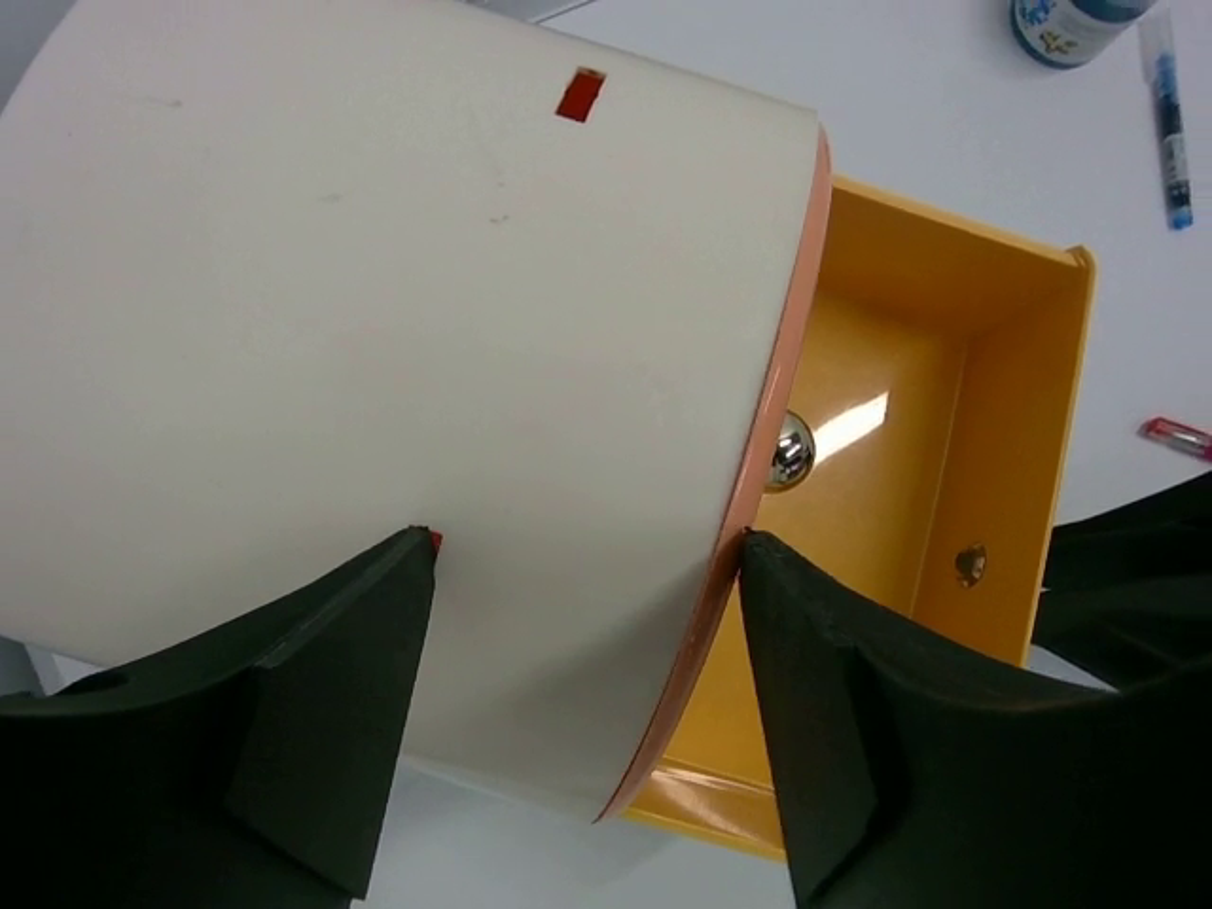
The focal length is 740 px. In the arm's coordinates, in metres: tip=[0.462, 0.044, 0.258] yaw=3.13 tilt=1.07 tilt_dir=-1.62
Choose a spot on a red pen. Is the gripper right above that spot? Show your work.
Red pen: pixel (1159, 430)
Where the gripper would land: (579, 547)
Error right in the picture ≈ 0.343 m
Error up in the picture ≈ 0.082 m
Picture right, in the arm's axes = (cos(yaw), sin(yaw)) = (cos(3.13), sin(3.13)) = (-1.000, 0.012)
Picture up, in the arm's axes = (-sin(yaw), cos(yaw)) = (-0.012, -1.000)
Move = error right × picture right + error up × picture up = 0.343 × (-1.000, 0.012) + 0.082 × (-0.012, -1.000) = (-0.344, -0.078) m
Goal = tip + move = (0.462, 0.044) + (-0.344, -0.078) = (0.118, -0.034) m
Length of the move = √((-0.344)² + (-0.078)²) = 0.353 m
Lined up (within 0.02 m)? 0.353 ≥ 0.02, so no
